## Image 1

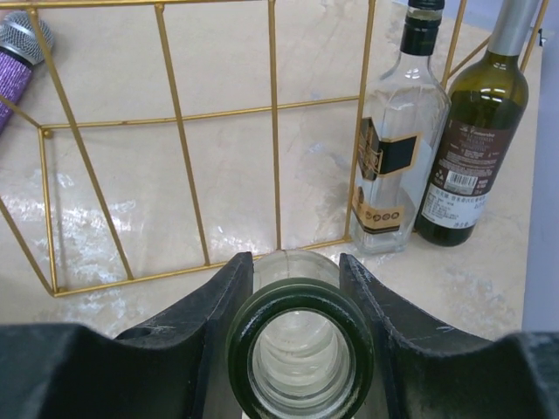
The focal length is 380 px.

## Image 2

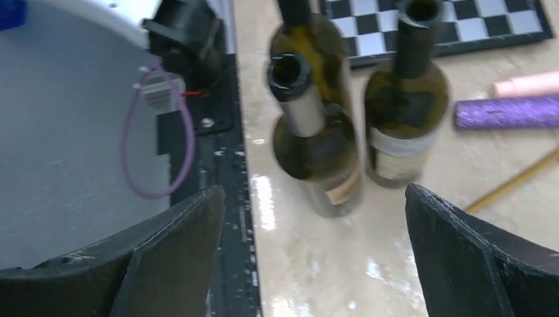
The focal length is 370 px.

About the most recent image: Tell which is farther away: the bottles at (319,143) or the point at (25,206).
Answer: The farther one is the point at (25,206).
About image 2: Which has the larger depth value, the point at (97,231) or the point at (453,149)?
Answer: The point at (97,231) lies farther out.
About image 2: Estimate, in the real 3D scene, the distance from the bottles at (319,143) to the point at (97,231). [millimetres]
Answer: I'd say 388 mm.
